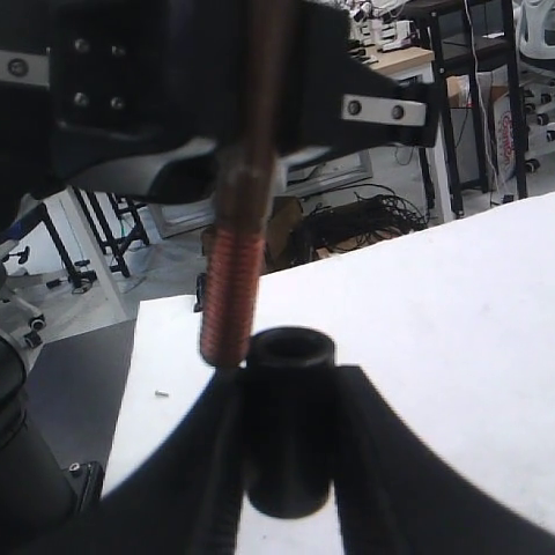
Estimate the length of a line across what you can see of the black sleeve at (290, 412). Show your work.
Actual span ≈ 3.7 cm
Edge pixels: (290, 326), (290, 518)
Span in pixels = 518 - 326 = 192 px
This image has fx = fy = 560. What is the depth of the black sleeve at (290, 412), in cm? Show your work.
Distance from the camera = focal length * actual span / span in pixels = 560 * 3.7 / 192 = 10.8 cm
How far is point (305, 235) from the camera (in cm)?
197.0
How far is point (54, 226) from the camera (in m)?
2.577
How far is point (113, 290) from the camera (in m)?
1.854
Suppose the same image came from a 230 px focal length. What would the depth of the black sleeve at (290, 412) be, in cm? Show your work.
Distance from the camera = focal length * actual span / span in pixels = 230 * 3.7 / 192 = 4.4 cm
